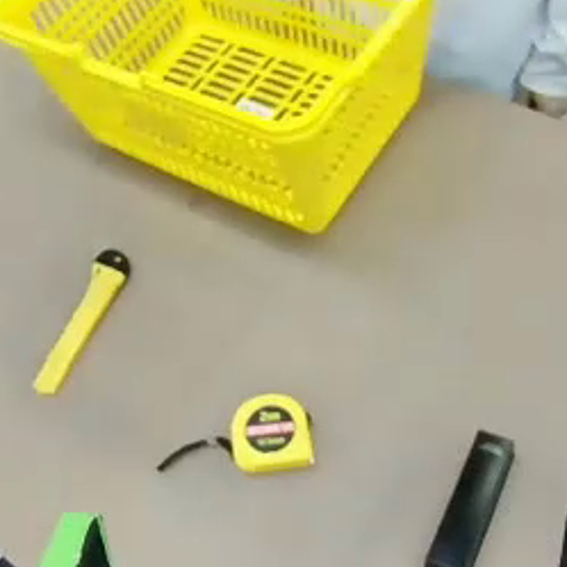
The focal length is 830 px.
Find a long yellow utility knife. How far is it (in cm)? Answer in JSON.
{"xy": [112, 269], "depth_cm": 72.0}
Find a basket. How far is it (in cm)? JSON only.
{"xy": [228, 28], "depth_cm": 86.7}
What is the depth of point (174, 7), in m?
0.848
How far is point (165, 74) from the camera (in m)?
0.852
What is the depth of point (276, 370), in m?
0.666
